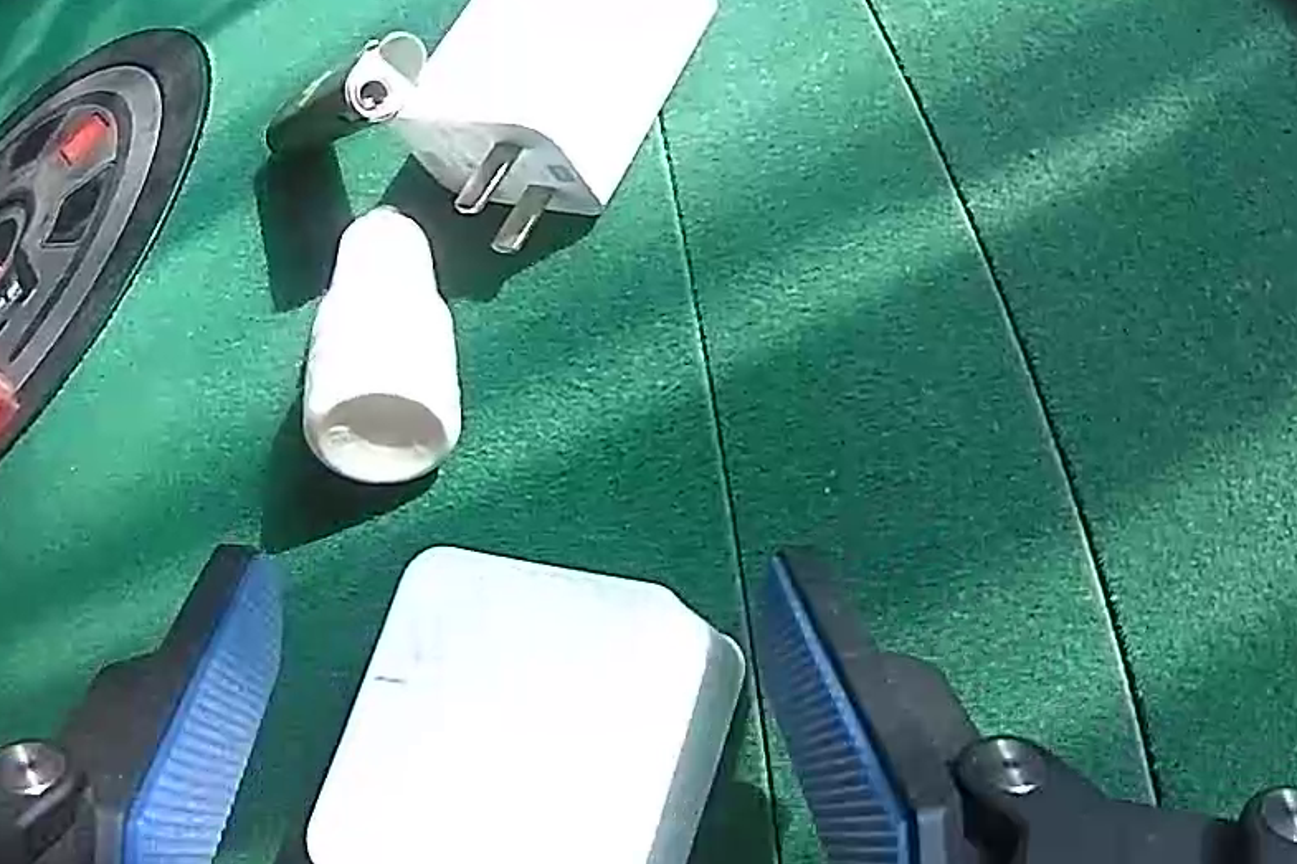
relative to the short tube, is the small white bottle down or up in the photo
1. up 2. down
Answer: 2. down
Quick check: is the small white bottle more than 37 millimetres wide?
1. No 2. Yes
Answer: 1. No
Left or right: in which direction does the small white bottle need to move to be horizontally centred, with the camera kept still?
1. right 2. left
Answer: 1. right
